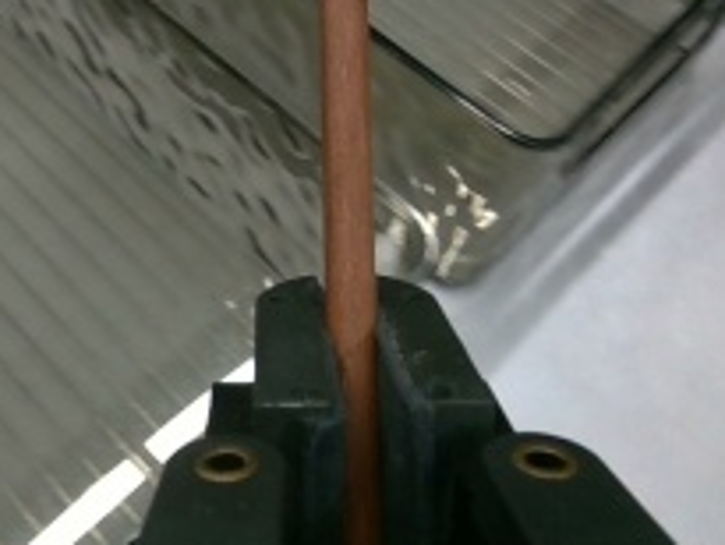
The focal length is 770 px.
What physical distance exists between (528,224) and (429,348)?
0.166m

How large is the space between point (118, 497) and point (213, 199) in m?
0.093

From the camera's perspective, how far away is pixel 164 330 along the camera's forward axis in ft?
0.741

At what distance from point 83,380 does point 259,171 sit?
0.080 m

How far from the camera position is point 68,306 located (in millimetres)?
225

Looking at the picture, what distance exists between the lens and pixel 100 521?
0.644 ft

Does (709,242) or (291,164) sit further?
(709,242)

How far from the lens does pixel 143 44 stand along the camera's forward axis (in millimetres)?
205

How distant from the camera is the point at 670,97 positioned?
303mm

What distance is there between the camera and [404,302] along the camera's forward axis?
0.328ft

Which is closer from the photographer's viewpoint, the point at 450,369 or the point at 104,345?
the point at 450,369

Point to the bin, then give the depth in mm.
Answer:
(111, 164), 252 mm

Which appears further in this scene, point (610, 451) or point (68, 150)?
point (68, 150)

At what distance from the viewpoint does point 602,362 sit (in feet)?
0.803

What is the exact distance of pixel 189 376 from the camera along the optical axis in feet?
0.721

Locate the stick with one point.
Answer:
[341, 111]

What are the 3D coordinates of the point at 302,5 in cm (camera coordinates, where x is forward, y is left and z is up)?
(20.5, 1.6, 7.1)

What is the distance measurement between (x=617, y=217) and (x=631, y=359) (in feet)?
0.171

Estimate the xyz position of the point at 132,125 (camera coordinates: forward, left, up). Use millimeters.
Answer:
(247, 76, 48)
